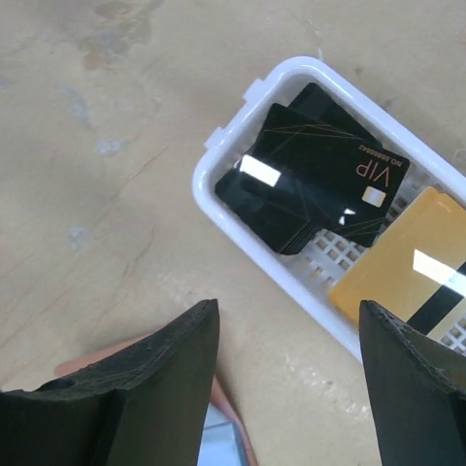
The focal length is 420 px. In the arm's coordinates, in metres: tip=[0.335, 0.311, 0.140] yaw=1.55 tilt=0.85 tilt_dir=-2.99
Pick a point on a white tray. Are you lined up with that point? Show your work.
White tray: at (307, 272)
Spot straight below the gripper: (321, 288)
Error right in the picture ≈ -0.009 m
Error up in the picture ≈ 0.010 m
Picture right, in the arm's axes = (cos(yaw), sin(yaw)) = (cos(1.55), sin(1.55)) = (0.021, 1.000)
Picture up, in the arm's axes = (-sin(yaw), cos(yaw)) = (-1.000, 0.021)
Move = error right × picture right + error up × picture up = -0.009 × (0.021, 1.000) + 0.010 × (-1.000, 0.021) = (-0.010, -0.009) m
Goal = tip + move = (0.335, 0.311) + (-0.010, -0.009) = (0.325, 0.302) m
Distance to move = √((-0.010)² + (-0.009)²) = 0.013 m
Lined up (within 0.02 m)? 0.013 < 0.02, so yes
